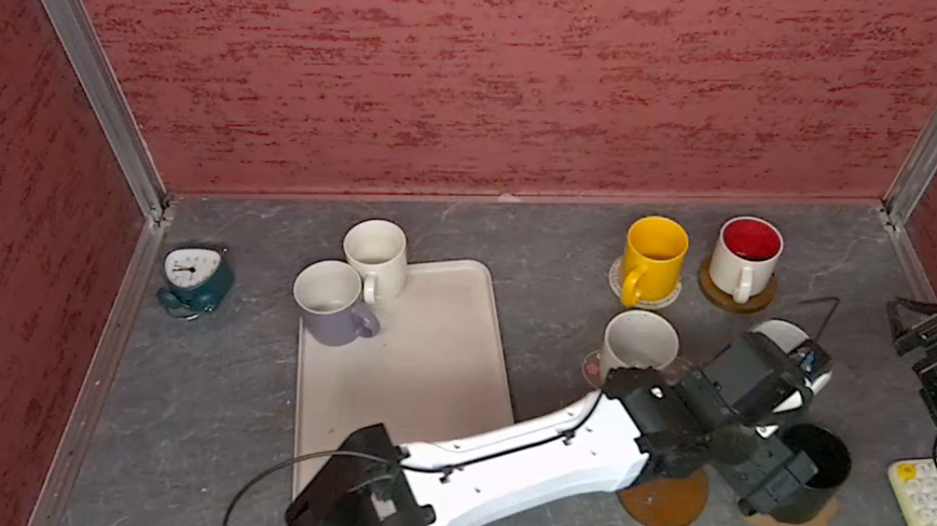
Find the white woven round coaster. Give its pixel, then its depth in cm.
(616, 271), 113.5 cm
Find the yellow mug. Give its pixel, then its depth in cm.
(656, 247), 108.2 cm
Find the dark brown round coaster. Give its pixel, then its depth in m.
(705, 284), 1.126 m
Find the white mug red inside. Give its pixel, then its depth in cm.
(744, 263), 105.1 cm
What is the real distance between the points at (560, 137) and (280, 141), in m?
0.42
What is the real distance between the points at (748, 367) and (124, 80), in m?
0.94
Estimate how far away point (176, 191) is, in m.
1.28
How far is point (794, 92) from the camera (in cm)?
110.3
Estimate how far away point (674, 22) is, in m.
1.02
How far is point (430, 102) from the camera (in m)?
1.12
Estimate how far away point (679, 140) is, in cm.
117.4
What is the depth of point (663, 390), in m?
0.61
